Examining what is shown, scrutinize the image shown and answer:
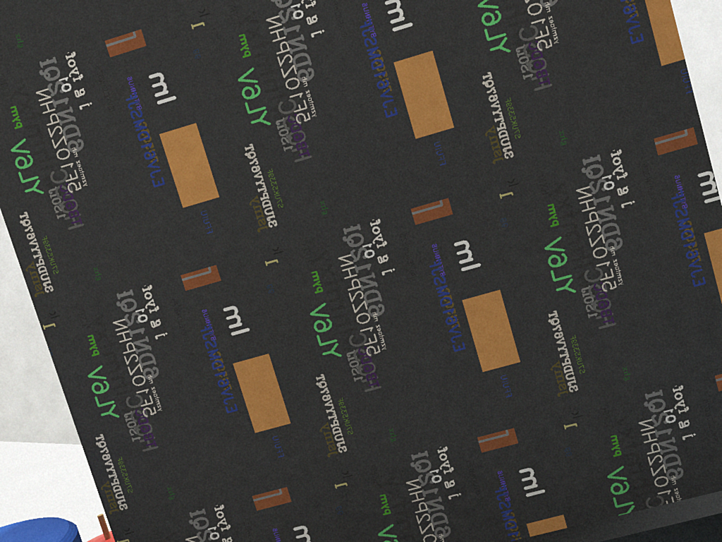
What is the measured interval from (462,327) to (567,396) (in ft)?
0.117

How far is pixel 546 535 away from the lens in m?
0.201

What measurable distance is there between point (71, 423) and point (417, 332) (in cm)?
306.8

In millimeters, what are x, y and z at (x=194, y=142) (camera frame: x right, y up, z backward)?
(-47, 36, -298)

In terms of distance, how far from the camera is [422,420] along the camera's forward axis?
1.002 feet

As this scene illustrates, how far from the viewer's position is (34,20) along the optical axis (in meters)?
0.296

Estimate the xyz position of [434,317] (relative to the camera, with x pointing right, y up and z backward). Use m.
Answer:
(0.021, -0.013, -0.300)

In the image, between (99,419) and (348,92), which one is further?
(99,419)

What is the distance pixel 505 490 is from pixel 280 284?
88mm

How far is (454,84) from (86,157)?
0.105 metres

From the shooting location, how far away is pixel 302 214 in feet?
0.980

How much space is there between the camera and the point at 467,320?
0.300 m

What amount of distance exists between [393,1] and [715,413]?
5.71 inches

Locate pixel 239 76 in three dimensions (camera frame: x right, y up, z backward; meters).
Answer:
(-0.034, 0.054, -0.294)

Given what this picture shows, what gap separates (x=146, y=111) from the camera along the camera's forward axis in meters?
0.297

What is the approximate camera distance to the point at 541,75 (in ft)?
0.943

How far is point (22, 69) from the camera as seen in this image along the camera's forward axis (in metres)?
0.298

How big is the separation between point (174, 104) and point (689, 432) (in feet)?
0.562

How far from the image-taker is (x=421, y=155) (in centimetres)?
29.3
